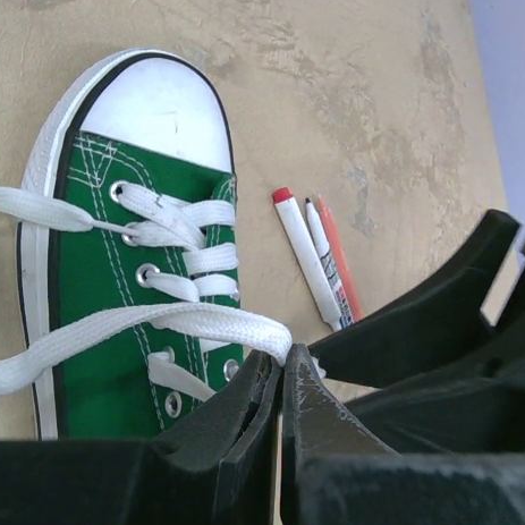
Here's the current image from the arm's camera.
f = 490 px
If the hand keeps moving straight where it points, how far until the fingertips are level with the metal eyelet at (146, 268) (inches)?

Approx. 1.7 inches.

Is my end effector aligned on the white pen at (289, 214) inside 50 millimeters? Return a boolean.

False

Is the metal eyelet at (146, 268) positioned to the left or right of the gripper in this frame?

Left.

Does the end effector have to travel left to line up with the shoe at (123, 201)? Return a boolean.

True

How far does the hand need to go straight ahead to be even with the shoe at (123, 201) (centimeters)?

Approx. 6.5 centimeters.

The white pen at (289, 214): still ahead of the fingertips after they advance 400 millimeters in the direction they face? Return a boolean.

False

